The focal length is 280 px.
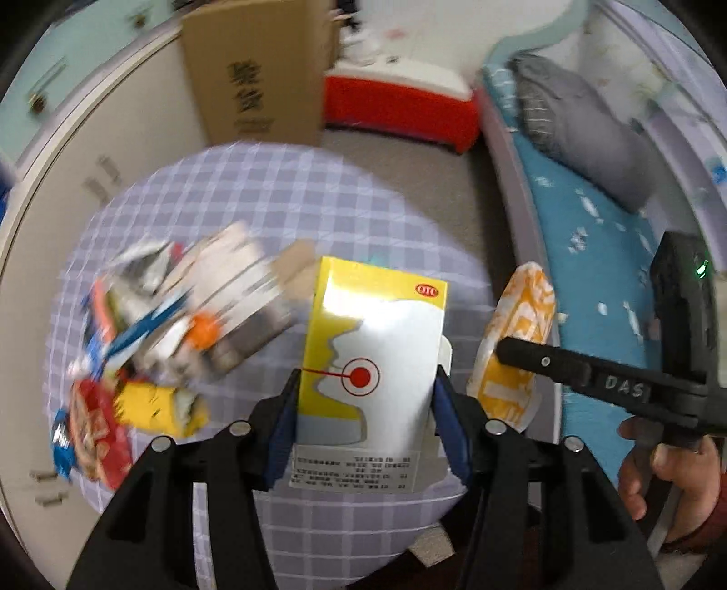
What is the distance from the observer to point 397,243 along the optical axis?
0.299 m

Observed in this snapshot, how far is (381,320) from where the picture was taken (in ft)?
0.335

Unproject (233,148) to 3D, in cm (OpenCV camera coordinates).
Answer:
(-18.5, -21.8, 31.3)

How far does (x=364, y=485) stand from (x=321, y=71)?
1201 millimetres

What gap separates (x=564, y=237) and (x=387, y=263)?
2.667 feet

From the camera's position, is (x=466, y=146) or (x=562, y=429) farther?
(x=466, y=146)

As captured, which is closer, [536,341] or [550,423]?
[536,341]

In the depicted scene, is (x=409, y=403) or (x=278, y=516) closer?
(x=409, y=403)

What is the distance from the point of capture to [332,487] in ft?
0.317

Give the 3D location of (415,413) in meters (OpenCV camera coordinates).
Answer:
(0.019, 0.042, 0.102)

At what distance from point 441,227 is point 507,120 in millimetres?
623

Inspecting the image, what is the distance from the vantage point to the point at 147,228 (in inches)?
10.32

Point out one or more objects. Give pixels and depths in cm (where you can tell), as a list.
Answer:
- red stool (400,109): 111.1 cm
- blue sheet (600,272): 73.8 cm
- checked tablecloth (272,190): 29.9 cm
- tall cardboard box (259,72)

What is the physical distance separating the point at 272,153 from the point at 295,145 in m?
0.809

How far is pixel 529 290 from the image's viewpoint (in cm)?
17.5

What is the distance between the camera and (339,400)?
97mm

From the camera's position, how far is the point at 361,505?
215mm

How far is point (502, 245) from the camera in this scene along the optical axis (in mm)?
1222
